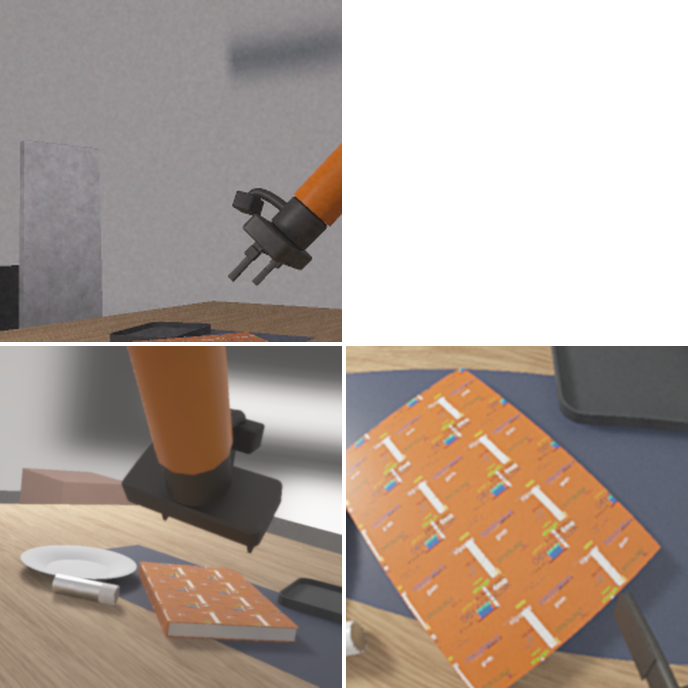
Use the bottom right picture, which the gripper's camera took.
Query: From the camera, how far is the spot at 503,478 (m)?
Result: 0.187 m
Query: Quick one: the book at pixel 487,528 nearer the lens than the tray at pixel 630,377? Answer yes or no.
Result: Yes
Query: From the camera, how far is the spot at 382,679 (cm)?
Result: 16.0 cm
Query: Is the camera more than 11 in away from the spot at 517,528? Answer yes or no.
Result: No
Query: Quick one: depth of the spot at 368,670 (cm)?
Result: 16.2 cm
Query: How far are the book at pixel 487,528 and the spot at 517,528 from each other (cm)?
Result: 1.8 cm
